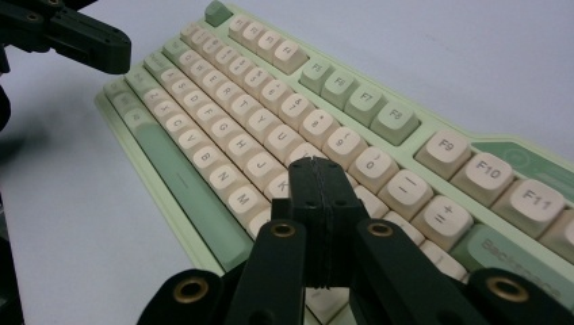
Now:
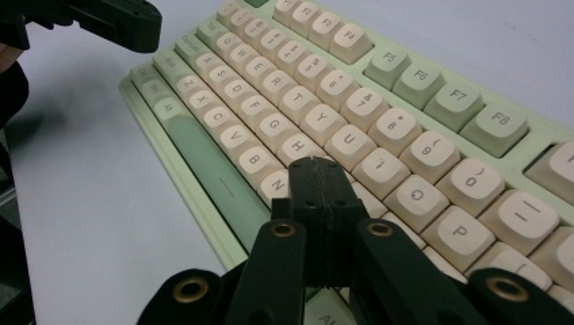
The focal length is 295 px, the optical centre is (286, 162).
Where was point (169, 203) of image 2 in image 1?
[139, 200]
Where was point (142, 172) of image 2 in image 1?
[116, 175]
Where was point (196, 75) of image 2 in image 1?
[162, 88]
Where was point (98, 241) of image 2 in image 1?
[76, 236]
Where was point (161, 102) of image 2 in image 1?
[130, 112]
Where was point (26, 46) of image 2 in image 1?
[6, 70]
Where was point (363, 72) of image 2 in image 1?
[299, 81]
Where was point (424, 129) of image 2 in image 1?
[342, 126]
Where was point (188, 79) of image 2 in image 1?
[154, 91]
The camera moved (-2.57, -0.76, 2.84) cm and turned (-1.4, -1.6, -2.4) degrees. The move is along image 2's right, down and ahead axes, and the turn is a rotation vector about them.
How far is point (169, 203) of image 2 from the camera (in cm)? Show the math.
Same point in image 1: (139, 200)
Lens distortion: small
Without the rotation = (139, 200) rotated by (1.4, 1.6, 2.4) degrees = (148, 186)
Shift in x = 148 − 169 = -21 px
Pixels from centre = 148 − 286 = -138 px
Depth = (focal length × move right − pixels from centre × move ahead) ÷ shift = (295 × (-2.57) − (-138) × 2.84) ÷ (-21) = (-758.15 − (-391.92)) ÷ (-21) = -366.23 ÷ (-21) = 17.4 cm
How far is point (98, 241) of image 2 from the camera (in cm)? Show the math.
Same point in image 1: (76, 236)
Lens distortion: small
Without the rotation = (76, 236) rotated by (1.4, 1.6, 2.4) degrees = (87, 219)
Shift in y = 219 − 241 = -22 px
Pixels from centre = 219 − 162 = 57 px
Depth = (focal length × move down − pixels from centre × move ahead) ÷ shift = (295 × (-0.76) − 57 × 2.84) ÷ (-22) = (-224.2 − 161.88) ÷ (-22) = -386.08 ÷ (-22) = 17.5 cm
